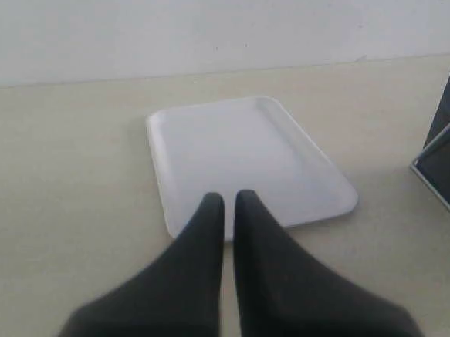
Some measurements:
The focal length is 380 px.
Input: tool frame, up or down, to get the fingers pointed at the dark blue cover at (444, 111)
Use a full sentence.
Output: In the gripper's frame, the vertical direction toward the dark blue cover at (444, 111) is down.
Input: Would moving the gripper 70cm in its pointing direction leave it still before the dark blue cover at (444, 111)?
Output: Nope
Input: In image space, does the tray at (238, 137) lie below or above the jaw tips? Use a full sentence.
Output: In the picture, the tray at (238, 137) is above the jaw tips.
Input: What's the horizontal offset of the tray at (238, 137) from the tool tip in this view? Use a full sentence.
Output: Lining my fingers up with the tray at (238, 137) takes a sideways move of 1.1cm to the right.
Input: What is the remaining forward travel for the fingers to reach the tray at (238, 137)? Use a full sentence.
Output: To be level with the tray at (238, 137), the gripper must still advance 36.9cm.
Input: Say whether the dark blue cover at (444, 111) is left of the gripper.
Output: Nope
